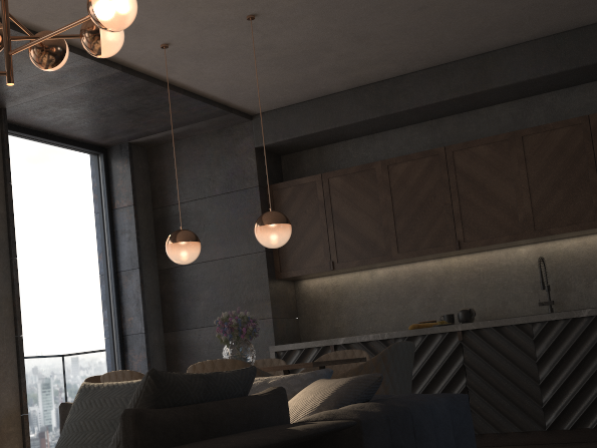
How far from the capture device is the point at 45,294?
740cm

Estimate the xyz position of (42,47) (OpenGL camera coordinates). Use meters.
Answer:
(-1.21, 0.83, -4.18)

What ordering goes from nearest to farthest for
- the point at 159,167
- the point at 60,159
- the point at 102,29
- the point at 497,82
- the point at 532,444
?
the point at 102,29 < the point at 532,444 < the point at 497,82 < the point at 60,159 < the point at 159,167

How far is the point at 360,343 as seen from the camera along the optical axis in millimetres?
7279

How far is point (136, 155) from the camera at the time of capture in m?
8.45

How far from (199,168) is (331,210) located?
1.39 m

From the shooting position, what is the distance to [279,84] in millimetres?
7332

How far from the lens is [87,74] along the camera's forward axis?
644cm

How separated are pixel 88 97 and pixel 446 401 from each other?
4.47 m

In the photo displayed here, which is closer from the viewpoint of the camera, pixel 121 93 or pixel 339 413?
pixel 339 413

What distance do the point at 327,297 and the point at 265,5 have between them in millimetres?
3185

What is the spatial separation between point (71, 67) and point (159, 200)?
7.93 feet

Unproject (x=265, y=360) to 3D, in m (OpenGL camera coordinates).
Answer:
(-0.24, -1.01, -6.49)

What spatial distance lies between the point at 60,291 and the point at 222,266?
4.83 feet

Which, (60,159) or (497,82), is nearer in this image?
(497,82)

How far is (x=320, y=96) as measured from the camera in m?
7.79

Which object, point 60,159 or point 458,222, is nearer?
point 458,222

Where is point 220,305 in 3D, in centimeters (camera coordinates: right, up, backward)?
(-72, -75, -807)

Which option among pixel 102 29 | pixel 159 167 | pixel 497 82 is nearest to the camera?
pixel 102 29

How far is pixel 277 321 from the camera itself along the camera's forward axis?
788cm

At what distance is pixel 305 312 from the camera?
8.21 meters

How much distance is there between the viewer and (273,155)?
8355mm

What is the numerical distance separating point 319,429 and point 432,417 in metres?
0.92
